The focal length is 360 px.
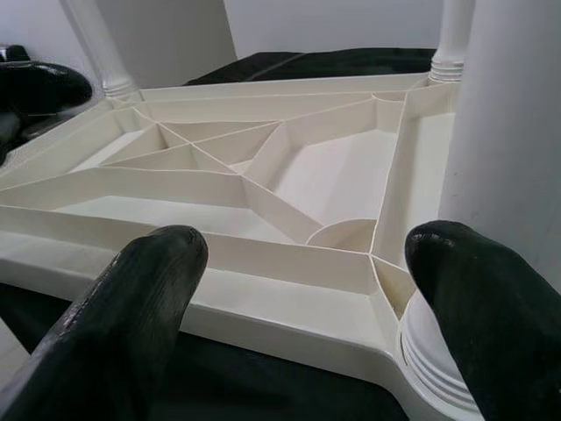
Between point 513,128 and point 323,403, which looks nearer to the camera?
point 513,128

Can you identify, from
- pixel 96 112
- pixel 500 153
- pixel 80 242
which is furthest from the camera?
pixel 96 112

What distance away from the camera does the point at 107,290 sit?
0.06m

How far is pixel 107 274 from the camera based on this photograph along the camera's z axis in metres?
0.07

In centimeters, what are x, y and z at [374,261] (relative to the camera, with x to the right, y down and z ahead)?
(4.1, 2.5, 15.2)

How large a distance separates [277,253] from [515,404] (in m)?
0.12

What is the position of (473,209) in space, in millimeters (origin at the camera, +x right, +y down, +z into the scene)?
(52, 1, 93)

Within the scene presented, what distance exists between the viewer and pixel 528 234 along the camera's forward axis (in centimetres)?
8.7

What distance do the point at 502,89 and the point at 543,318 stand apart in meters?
0.05

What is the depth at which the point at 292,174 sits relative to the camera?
0.879 ft

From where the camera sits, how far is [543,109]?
2.87 inches

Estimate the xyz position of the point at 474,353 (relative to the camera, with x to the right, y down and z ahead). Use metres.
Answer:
(0.040, 0.030, 0.071)

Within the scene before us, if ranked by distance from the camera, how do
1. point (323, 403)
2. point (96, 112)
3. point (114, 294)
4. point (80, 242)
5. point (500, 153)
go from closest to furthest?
1. point (114, 294)
2. point (500, 153)
3. point (323, 403)
4. point (80, 242)
5. point (96, 112)

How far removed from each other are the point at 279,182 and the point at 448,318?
7.36 inches

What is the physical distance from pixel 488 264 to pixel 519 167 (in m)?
0.03

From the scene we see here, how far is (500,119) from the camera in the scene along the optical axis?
0.08 meters

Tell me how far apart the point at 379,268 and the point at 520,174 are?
0.263 feet

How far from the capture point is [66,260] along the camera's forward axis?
0.710 feet

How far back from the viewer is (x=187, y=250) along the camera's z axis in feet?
0.28

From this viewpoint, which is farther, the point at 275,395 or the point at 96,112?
the point at 96,112

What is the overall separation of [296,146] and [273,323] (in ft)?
0.60

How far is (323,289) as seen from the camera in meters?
0.17

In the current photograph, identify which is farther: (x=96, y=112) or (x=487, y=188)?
(x=96, y=112)
